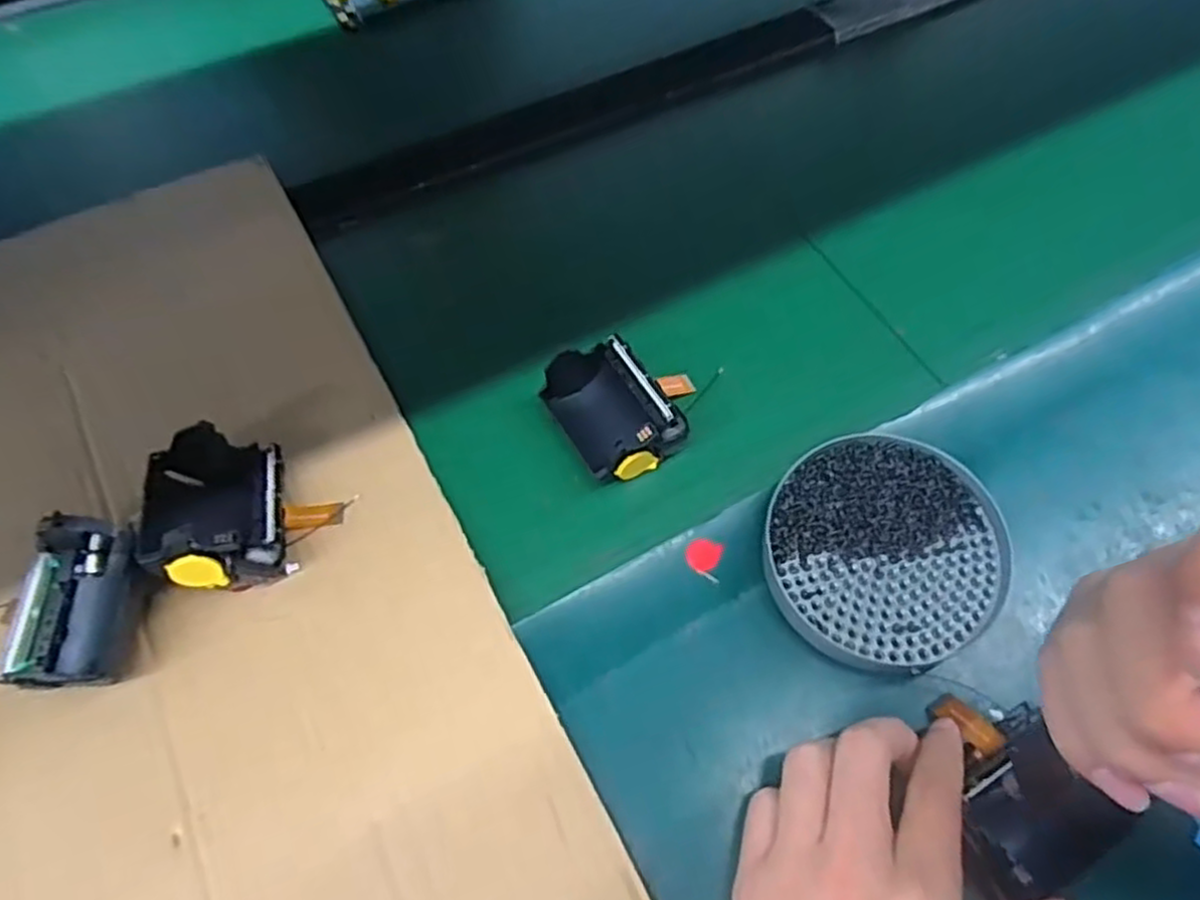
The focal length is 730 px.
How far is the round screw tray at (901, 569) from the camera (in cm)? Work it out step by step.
Edges: (763, 553), (1011, 553)
Real size ~ 12.0 cm
Size in the image = 1011 - 763 = 248 px
Distance from the camera = focal length * real size / size in the image = 730 * 12.0 / 248 = 35.3 cm
